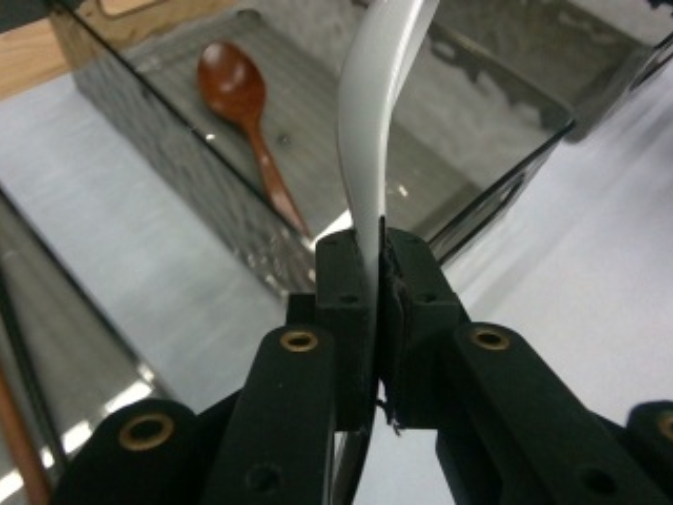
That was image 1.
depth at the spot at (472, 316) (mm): 244
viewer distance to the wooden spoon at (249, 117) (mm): 278
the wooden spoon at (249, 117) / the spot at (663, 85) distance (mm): 341
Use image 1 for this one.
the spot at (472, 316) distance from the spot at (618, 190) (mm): 154
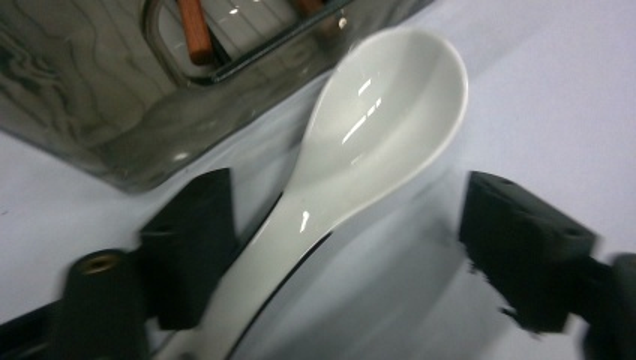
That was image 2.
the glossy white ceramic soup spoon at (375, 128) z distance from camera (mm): 97
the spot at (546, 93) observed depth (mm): 123
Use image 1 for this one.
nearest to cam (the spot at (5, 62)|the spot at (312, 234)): spot at (312, 234)
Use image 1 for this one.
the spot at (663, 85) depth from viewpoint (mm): 378
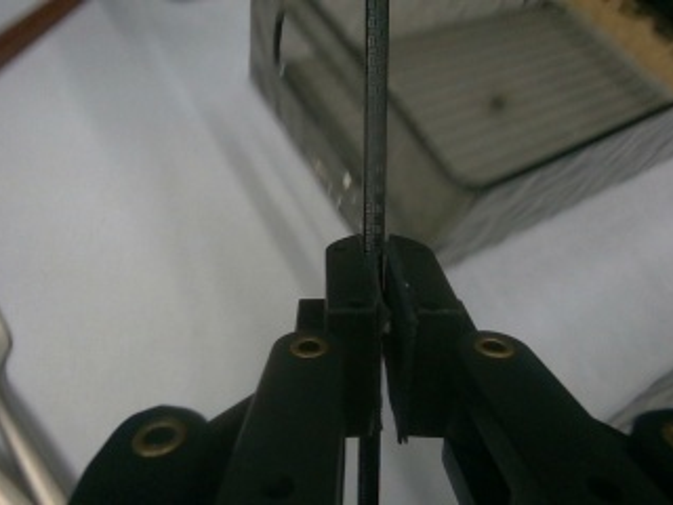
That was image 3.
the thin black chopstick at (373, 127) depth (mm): 94
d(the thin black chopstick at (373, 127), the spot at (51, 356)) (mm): 144
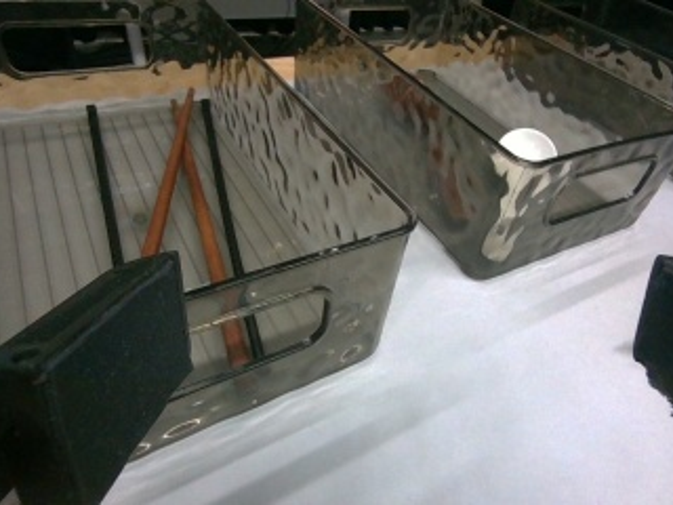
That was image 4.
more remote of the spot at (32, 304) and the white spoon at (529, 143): white spoon at (529, 143)
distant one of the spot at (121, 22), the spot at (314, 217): spot at (121, 22)
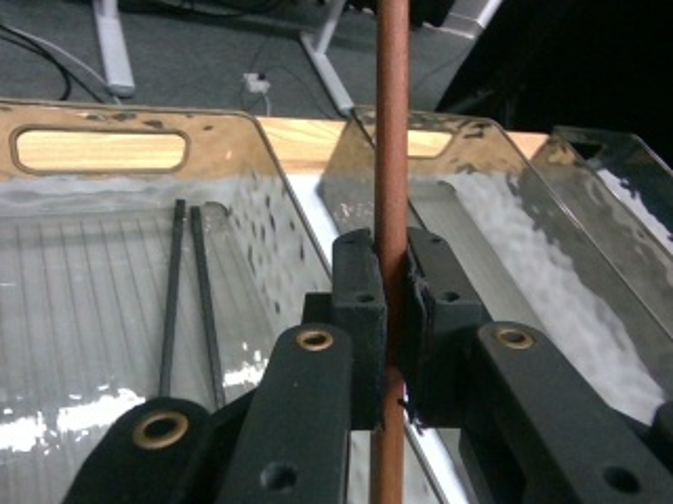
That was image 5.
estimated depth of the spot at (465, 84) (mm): 1509
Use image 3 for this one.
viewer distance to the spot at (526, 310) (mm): 209
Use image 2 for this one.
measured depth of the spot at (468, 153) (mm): 114
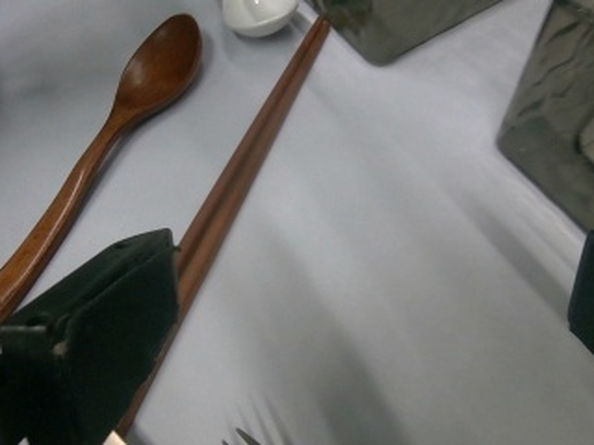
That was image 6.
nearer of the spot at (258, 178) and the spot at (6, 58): spot at (258, 178)
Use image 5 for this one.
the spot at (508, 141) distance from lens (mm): 379
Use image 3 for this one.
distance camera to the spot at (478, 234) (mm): 187
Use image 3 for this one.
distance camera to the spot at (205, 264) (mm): 190
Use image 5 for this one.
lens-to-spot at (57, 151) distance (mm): 258
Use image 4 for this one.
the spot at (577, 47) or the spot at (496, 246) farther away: spot at (577, 47)
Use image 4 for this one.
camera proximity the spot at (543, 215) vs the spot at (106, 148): spot at (543, 215)
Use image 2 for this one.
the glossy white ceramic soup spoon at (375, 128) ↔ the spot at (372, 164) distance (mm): 11
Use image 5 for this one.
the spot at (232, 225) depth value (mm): 305
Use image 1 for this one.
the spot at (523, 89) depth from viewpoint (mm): 236
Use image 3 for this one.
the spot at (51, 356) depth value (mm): 161
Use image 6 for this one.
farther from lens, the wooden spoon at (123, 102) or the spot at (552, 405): wooden spoon at (123, 102)
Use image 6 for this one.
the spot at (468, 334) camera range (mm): 148
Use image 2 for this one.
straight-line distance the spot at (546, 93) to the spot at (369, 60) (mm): 73
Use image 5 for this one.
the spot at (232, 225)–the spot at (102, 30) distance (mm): 1373
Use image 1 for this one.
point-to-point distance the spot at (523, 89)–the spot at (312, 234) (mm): 133
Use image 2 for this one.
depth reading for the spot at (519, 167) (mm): 113
